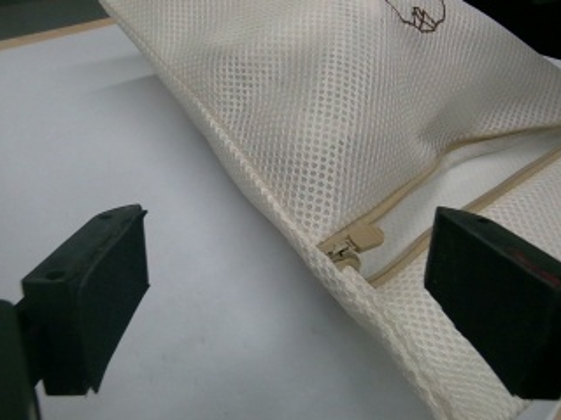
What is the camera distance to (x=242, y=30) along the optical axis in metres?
0.228

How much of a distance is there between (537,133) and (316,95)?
0.183m

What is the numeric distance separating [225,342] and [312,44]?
168 mm

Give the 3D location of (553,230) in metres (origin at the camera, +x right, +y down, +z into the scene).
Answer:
(0.153, 0.011, 0.226)

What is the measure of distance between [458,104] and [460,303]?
21.2 centimetres

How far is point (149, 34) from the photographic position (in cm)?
24.1

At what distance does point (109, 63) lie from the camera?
347mm

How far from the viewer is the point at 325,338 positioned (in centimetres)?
17.1

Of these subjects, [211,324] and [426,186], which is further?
[426,186]

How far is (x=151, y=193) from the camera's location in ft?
0.733

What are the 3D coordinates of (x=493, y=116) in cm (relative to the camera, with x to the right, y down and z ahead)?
(15.0, -6.6, 28.0)

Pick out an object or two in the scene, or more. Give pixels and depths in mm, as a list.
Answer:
- bag [335,114]: 210 mm

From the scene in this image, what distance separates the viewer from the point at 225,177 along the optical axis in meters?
0.240

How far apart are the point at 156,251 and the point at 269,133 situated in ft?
0.286

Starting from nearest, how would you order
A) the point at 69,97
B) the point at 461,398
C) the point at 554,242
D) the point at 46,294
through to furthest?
the point at 46,294, the point at 461,398, the point at 554,242, the point at 69,97

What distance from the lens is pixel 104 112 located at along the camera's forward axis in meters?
0.287

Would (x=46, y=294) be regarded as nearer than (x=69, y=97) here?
Yes

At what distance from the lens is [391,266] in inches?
7.85
